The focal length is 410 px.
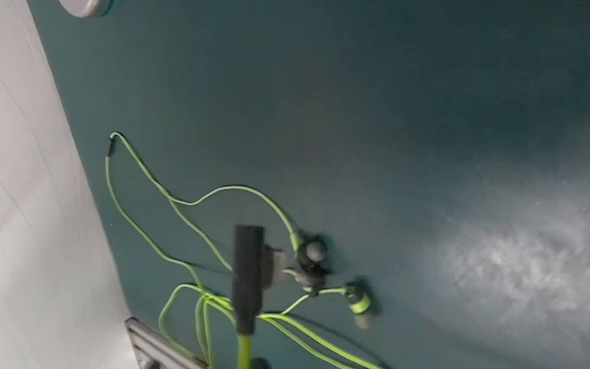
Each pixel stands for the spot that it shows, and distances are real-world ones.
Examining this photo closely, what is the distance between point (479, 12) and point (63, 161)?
1.990ft

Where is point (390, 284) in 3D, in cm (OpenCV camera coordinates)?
(5.2, 5.4, 26.7)

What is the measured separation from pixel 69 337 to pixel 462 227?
0.593 meters

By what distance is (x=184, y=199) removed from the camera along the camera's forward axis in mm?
402

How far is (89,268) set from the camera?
2.019 feet

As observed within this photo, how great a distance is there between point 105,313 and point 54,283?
0.317 feet

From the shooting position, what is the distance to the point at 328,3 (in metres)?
0.230

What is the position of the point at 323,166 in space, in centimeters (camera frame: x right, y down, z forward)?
(1.6, -1.2, 27.0)

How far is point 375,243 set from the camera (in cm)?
26.3

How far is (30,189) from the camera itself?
0.560m

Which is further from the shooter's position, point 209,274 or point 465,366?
point 209,274

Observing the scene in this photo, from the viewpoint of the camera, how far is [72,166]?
0.607 m

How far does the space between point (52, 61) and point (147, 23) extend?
31.0 cm

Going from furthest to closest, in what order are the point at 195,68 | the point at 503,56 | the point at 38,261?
the point at 38,261
the point at 195,68
the point at 503,56

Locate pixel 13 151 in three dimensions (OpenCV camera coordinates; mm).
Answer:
(-428, -45, 546)

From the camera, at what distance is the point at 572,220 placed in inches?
7.70

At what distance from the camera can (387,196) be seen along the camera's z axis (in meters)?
0.247

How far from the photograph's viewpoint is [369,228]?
0.864ft

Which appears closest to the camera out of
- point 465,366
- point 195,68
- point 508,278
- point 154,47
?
point 508,278

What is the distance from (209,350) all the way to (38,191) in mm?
351

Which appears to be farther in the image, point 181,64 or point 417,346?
point 181,64

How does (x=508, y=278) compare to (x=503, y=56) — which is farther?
(x=508, y=278)

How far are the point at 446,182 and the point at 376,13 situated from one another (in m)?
0.084
